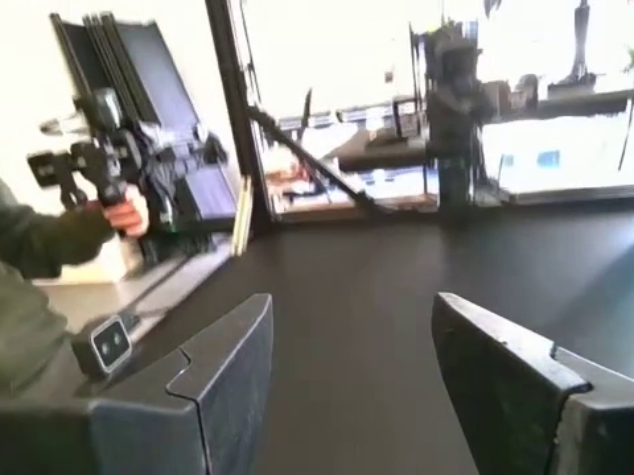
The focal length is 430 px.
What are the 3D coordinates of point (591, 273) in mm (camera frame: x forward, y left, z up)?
(484, -312, -41)

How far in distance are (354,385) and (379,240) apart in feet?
1.152

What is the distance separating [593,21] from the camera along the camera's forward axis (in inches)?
50.07

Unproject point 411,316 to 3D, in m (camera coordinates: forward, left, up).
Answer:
(0.460, -0.101, -0.084)

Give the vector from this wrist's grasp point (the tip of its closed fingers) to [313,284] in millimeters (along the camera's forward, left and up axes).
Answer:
(465, 15, -44)

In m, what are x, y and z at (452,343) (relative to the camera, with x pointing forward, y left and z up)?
(0.092, -0.029, -0.023)

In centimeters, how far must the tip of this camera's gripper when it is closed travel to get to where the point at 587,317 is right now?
39.5

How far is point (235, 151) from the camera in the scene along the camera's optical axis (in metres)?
0.774

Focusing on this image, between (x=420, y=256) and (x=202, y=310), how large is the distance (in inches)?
12.05

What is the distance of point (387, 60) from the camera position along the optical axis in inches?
125.34

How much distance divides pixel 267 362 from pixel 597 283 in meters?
0.488

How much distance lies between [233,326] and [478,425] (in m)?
0.052

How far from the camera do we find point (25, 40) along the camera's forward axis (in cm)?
245.5

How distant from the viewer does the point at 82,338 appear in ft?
1.402

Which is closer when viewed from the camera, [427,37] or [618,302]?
[618,302]

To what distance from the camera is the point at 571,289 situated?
18.11 inches

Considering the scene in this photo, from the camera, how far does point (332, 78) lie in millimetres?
3324

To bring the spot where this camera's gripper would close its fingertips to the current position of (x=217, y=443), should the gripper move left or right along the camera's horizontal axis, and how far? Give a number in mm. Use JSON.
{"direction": "left", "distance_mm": 26}

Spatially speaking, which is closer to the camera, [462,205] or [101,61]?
[462,205]

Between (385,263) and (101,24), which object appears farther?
(101,24)

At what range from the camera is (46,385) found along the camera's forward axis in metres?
0.435

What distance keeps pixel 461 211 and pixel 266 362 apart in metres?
0.695

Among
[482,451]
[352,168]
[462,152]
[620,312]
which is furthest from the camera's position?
[352,168]

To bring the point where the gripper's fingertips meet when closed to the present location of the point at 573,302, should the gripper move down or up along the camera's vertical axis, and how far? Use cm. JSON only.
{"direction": "down", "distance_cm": 4.8}

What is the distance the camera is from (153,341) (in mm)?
495

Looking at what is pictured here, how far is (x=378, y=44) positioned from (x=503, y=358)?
3435 millimetres

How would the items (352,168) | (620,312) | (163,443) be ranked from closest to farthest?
1. (163,443)
2. (620,312)
3. (352,168)
